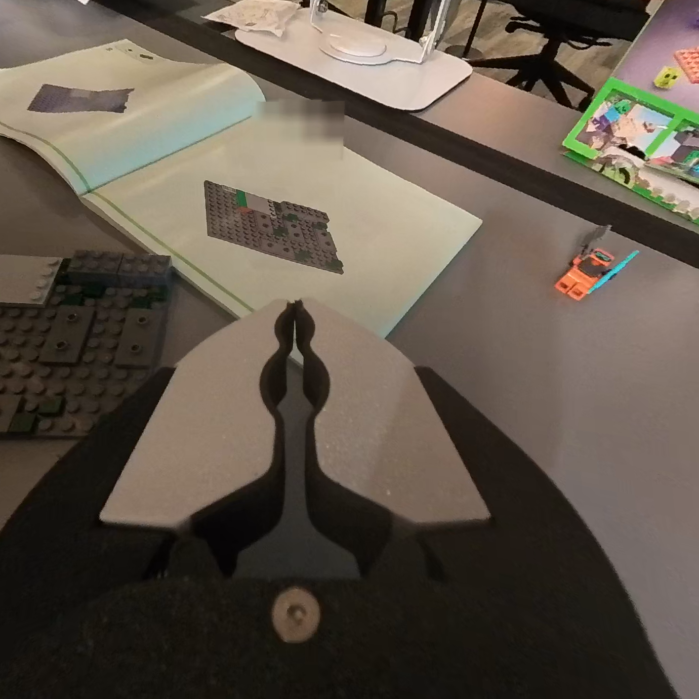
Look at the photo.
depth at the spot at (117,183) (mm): 239
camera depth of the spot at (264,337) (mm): 103
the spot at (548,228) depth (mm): 305
